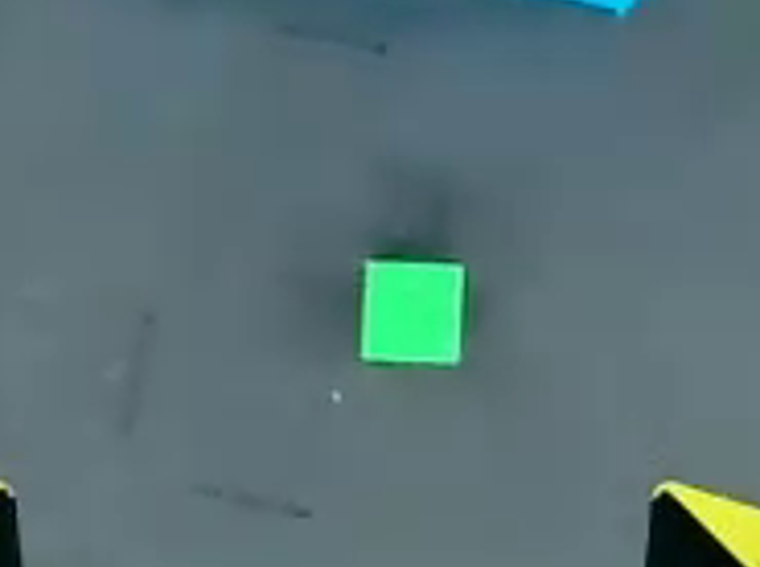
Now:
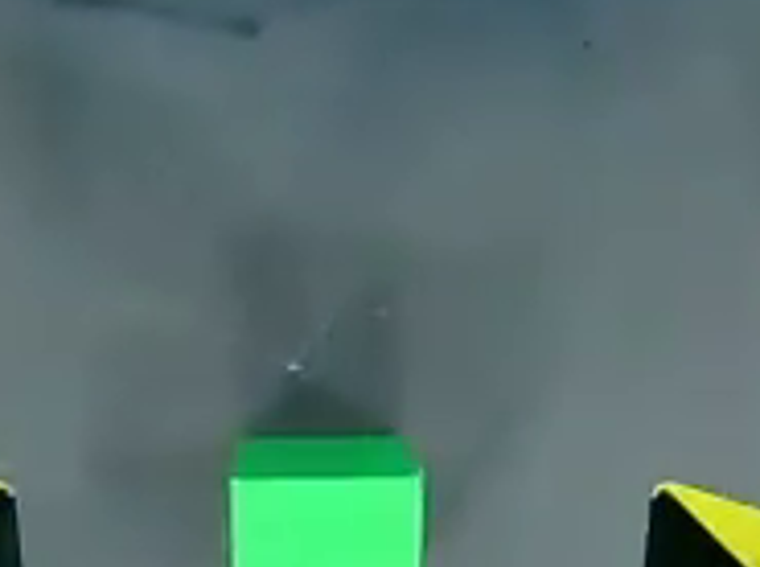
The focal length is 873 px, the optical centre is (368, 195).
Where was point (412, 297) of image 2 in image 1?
[464, 195]
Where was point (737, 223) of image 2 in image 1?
[650, 166]
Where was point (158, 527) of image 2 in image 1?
[317, 317]
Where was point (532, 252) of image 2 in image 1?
[529, 174]
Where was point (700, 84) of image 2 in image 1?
[630, 88]
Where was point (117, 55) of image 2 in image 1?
[310, 63]
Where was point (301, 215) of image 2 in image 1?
[407, 149]
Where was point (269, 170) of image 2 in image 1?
[390, 125]
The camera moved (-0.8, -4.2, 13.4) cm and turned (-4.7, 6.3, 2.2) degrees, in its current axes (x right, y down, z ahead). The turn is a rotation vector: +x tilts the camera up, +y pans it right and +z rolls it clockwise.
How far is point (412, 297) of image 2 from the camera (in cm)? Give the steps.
Match in image 1: (464, 195)
Lens distortion: small
Without the rotation = (464, 195) rotated by (4.7, -6.3, -2.2) degrees = (366, 122)
Parallax in y = 122 − 297 = -175 px
Pixels from centre = 122 − 195 = -73 px
Depth = (focal length × move down − pixels from centre × move ahead) / parallax = (873 × (-4.2) − (-73) × 13.4) / (-175) = (-3666.6 − (-978.2)) / (-175) = -2688.4 / (-175) = 15.4 cm
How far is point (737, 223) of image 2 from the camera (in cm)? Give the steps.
Match in image 1: (650, 166)
Lens distortion: too large to triangulate
Estimated depth ≈ 15.8 cm
